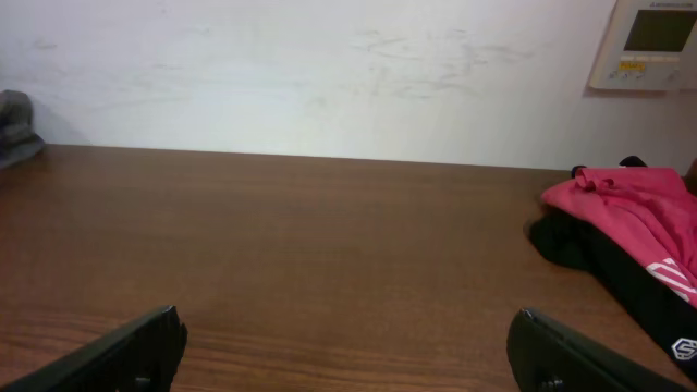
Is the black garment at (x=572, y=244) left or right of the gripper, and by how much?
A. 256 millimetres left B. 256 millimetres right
B
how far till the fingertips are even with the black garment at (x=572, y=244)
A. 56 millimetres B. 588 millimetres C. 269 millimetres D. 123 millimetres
C
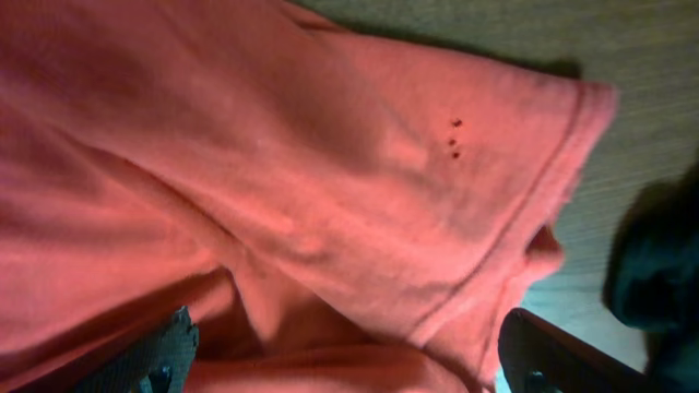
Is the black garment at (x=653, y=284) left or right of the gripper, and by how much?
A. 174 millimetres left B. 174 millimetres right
B
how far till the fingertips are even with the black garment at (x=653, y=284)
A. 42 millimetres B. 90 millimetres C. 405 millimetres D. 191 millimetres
B
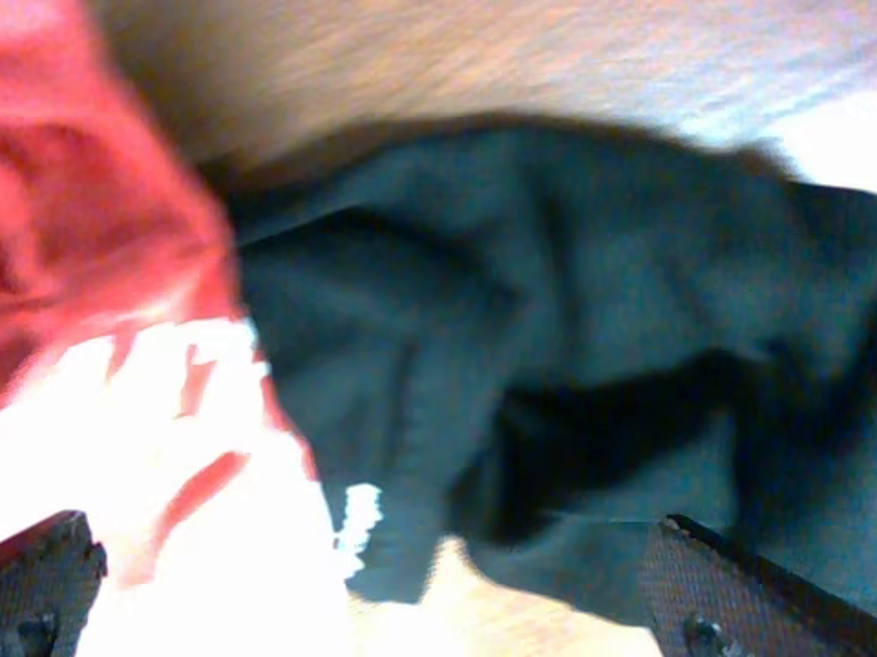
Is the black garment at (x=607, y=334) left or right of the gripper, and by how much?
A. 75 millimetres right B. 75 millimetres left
A
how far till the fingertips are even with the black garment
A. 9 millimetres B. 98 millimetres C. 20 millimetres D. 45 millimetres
B
